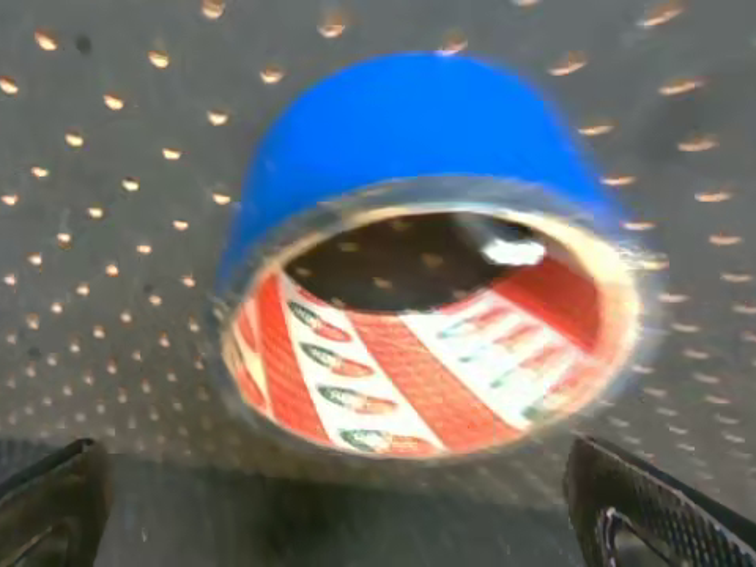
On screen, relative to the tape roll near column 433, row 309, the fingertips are lower.
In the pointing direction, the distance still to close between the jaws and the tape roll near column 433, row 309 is 6.8 cm.
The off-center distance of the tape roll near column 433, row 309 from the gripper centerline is 2.8 cm right.
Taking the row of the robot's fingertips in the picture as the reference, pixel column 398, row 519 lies below it.
